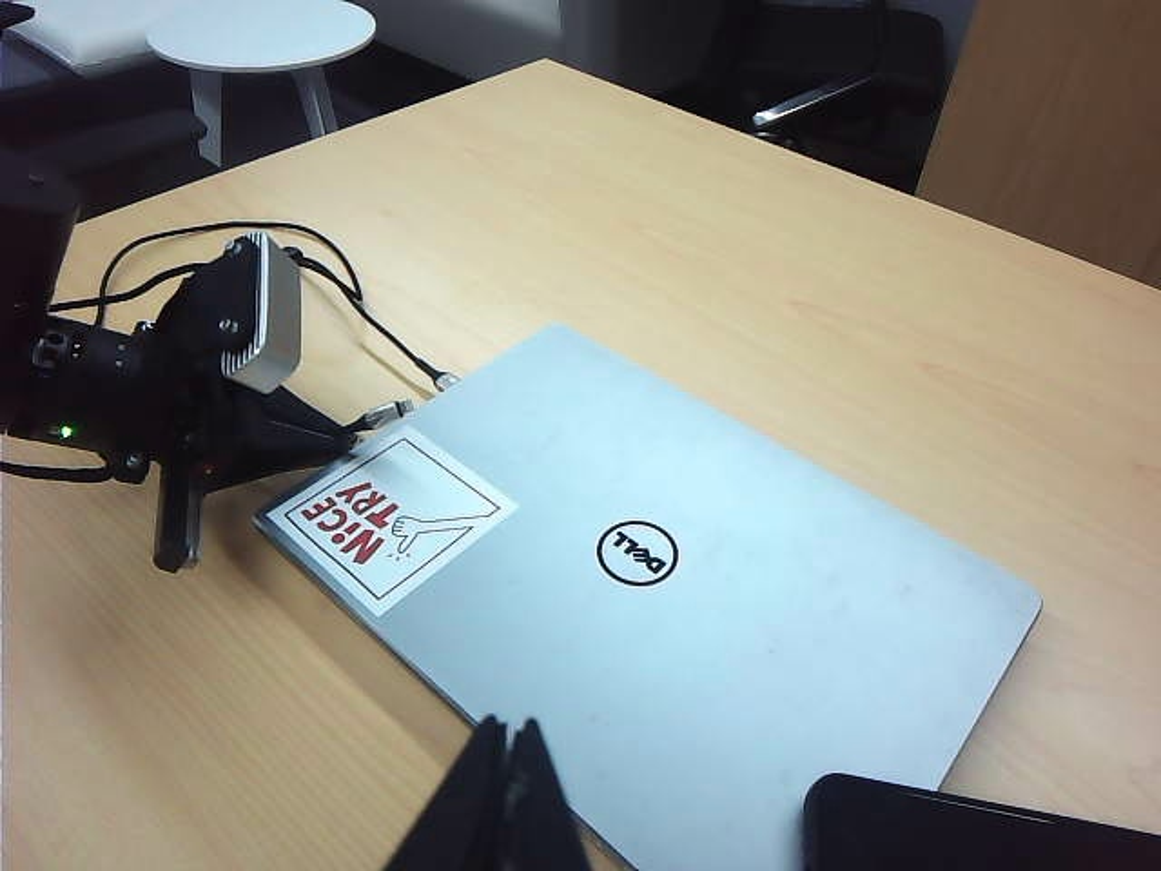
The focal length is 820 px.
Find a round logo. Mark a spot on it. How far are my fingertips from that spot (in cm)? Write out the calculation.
Where the fingertips would meet: pixel (513, 754), depth ≈ 9.6 cm
Round logo: pixel (635, 548), depth ≈ 40.9 cm
Ahead = object depth − fingertip depth = 40.9 − 9.6 = 31.3 cm
Right of the fingertips ≈ 3.1 cm
Down from the fingertips ≈ 2.0 cm
Total distance = √(ahead² + right² + down²) = √(31.3² + 3.1² + 2.0²) = 31.5 cm
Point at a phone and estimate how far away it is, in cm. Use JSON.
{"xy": [864, 824], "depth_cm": 30.7}
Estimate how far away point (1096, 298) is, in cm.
63.1
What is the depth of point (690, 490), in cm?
43.8
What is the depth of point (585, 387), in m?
0.495
